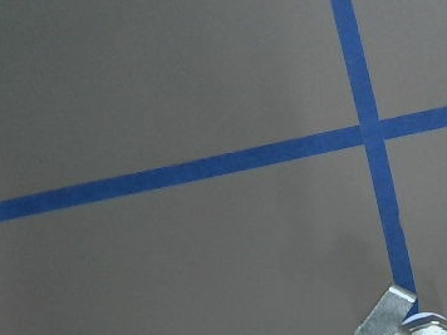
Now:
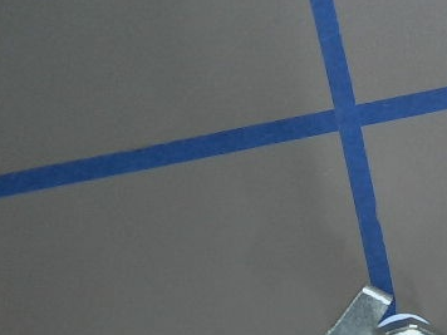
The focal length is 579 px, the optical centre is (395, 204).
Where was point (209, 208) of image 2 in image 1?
[246, 217]
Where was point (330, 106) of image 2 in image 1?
[356, 121]
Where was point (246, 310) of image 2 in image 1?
[281, 310]
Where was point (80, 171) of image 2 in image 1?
[130, 184]
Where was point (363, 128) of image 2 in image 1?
[386, 142]
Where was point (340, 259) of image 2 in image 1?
[367, 262]
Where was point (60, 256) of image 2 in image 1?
[112, 262]
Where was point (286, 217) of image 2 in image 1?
[317, 224]
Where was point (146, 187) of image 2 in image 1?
[189, 198]
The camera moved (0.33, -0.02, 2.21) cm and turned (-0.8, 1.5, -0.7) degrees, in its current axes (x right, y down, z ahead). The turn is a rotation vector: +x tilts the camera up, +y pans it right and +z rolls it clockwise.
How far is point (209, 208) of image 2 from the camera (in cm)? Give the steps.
Same point in image 1: (246, 217)
Lens distortion: small
With the camera's turn undone = (246, 217) rotated by (0.8, -1.5, 0.7) degrees = (230, 207)
Parallax in x = 230 − 209 = 21 px
Pixels from centre = 230 − 395 = -165 px
Depth = (focal length × move right − pixels from centre × move ahead) / parallax = (579 × 0.33 − (-165) × 2.21) / 21 = (191.07 − (-364.65)) / 21 = 555.72 / 21 = 26.5 cm
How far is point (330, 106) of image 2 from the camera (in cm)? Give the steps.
Same point in image 1: (356, 121)
Lens distortion: small
With the camera's turn undone = (356, 121) rotated by (0.8, -1.5, 0.7) degrees = (342, 112)
Parallax in x = 342 − 330 = 12 px
Pixels from centre = 342 − 395 = -53 px
Depth = (focal length × move right − pixels from centre × move ahead) / parallax = (579 × 0.33 − (-53) × 2.21) / 12 = (191.07 − (-117.13)) / 12 = 308.2 / 12 = 25.7 cm
